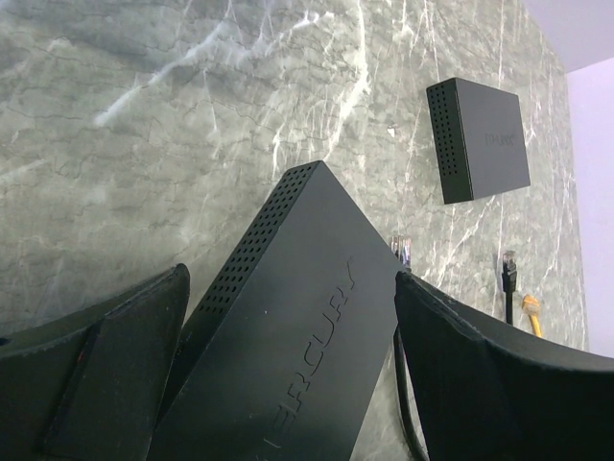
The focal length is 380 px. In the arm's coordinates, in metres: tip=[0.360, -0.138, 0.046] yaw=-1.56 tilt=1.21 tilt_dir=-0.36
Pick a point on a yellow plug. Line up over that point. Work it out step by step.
Yellow plug: pixel (530, 303)
Where the gripper would land: (277, 278)
Offset right in the picture: about 0.389 m
Offset up in the picture: about -0.009 m
Picture right, in the arm's axes = (cos(yaw), sin(yaw)) = (cos(-1.56), sin(-1.56)) = (0.011, -1.000)
Picture up, in the arm's axes = (-sin(yaw), cos(yaw)) = (1.000, 0.011)
Move = offset right * picture right + offset up * picture up = 0.389 * (0.011, -1.000) + (-0.009) * (1.000, 0.011) = (-0.005, -0.389) m
New position = tip + move = (0.360, -0.138) + (-0.005, -0.389) = (0.355, -0.527) m
Length of the move = sqrt((-0.005)^2 + (-0.389)^2) = 0.389 m
Lined up already (within 0.02 m)? 0.389 >= 0.02, so no
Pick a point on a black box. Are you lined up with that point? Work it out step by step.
Black box: pixel (481, 148)
Where the gripper would land: (277, 278)
Offset right in the picture: about 0.216 m
Offset up in the picture: about 0.120 m
Picture right, in the arm's axes = (cos(yaw), sin(yaw)) = (cos(-1.56), sin(-1.56)) = (0.011, -1.000)
Picture up, in the arm's axes = (-sin(yaw), cos(yaw)) = (1.000, 0.011)
Move = offset right * picture right + offset up * picture up = 0.216 * (0.011, -1.000) + 0.120 * (1.000, 0.011) = (0.122, -0.215) m
New position = tip + move = (0.360, -0.138) + (0.122, -0.215) = (0.482, -0.353) m
Length of the move = sqrt(0.122^2 + (-0.215)^2) = 0.247 m
Lined up (within 0.02 m)? 0.247 >= 0.02, so no
